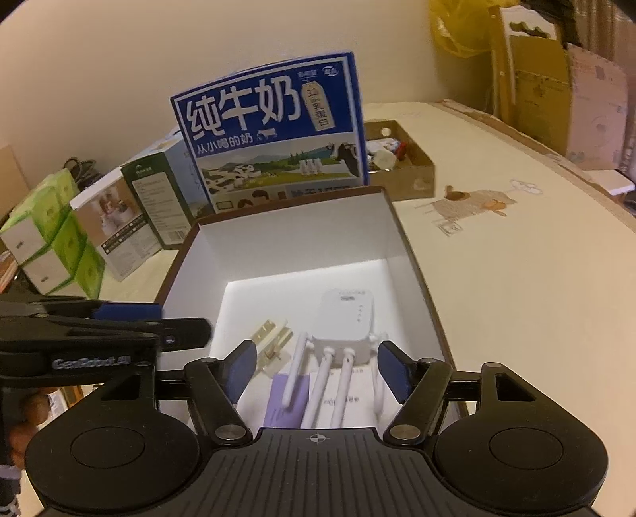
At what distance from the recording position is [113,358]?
3.87 inches

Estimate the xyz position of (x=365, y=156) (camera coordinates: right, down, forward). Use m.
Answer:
(0.057, -0.140, 0.328)

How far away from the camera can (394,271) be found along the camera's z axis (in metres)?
0.356

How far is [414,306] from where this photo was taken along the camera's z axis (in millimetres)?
263

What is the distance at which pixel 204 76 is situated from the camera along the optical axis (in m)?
0.858

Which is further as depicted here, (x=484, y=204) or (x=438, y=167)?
(x=438, y=167)

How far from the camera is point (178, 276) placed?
30.4 cm

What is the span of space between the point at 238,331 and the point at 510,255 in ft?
1.324

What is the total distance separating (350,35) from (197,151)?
942mm

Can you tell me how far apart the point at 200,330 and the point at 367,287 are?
254 mm

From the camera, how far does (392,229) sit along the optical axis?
312 millimetres

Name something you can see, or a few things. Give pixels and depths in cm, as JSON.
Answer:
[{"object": "extender", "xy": [344, 326], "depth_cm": 28.7}, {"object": "white leaflet", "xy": [353, 397], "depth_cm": 24.1}, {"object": "purple card", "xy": [277, 416], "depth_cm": 25.9}, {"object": "blue milk carton", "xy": [274, 135], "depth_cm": 31.9}, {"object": "open white box", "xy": [302, 238], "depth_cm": 39.0}, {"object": "cream tablecloth", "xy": [516, 298], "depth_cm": 32.4}]

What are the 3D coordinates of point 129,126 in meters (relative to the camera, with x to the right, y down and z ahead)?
(-0.745, -0.594, 0.897)

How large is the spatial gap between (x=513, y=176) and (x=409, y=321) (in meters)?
0.496

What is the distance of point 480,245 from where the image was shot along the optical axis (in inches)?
15.88

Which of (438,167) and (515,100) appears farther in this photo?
(515,100)

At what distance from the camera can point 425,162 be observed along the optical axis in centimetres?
52.0

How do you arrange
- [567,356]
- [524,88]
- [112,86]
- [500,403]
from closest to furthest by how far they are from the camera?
[500,403] < [567,356] < [524,88] < [112,86]
